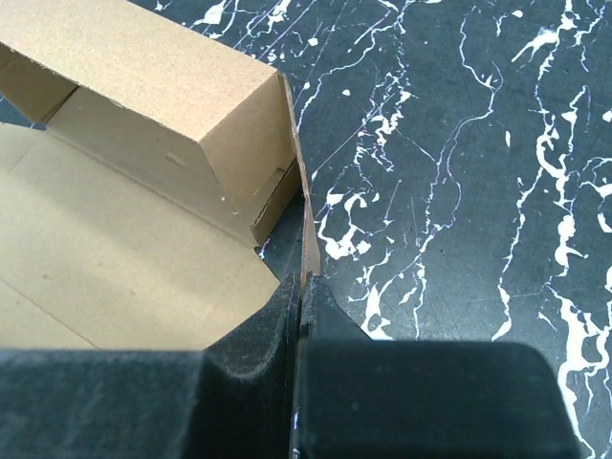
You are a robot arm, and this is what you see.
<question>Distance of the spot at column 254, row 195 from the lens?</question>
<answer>Approx. 21.2 cm.</answer>
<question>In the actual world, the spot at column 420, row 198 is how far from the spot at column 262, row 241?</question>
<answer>Approx. 9.3 cm.</answer>
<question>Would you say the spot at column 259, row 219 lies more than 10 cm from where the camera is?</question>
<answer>Yes.</answer>
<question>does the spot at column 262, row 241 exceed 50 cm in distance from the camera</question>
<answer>No.</answer>
